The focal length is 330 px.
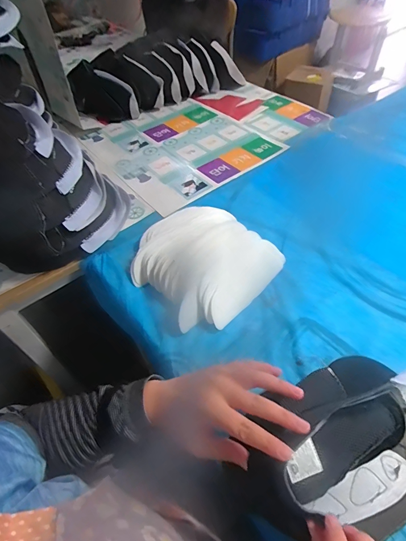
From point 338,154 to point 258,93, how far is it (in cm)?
47.6

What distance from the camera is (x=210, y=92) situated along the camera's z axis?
1.130 metres

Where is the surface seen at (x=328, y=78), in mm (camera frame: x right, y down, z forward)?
(880, -1348, 2320)

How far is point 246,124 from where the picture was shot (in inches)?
38.30

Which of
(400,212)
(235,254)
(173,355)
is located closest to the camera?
(173,355)

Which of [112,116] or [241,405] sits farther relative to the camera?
[112,116]

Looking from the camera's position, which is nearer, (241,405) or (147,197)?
(241,405)

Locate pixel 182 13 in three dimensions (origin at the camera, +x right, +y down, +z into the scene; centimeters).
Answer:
(-8.8, -109.4, 140.7)

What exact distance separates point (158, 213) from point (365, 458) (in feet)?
1.879

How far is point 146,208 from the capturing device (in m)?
0.752

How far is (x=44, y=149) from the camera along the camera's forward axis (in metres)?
0.528

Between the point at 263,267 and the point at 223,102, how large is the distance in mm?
794

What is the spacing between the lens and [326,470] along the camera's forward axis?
369mm

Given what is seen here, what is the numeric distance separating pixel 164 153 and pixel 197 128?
13.2 centimetres

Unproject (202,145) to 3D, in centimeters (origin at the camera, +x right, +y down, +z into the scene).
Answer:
(-0.2, -34.4, 91.1)

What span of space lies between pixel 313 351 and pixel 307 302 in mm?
92

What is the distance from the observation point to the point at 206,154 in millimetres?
877

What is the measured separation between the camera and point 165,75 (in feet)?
3.350

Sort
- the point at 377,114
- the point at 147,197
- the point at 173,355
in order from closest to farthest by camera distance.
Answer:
the point at 173,355 → the point at 147,197 → the point at 377,114

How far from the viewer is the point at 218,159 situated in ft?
2.801

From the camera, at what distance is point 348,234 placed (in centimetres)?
64.6

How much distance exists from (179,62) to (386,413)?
107.7 centimetres

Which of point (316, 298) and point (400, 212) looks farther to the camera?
point (400, 212)
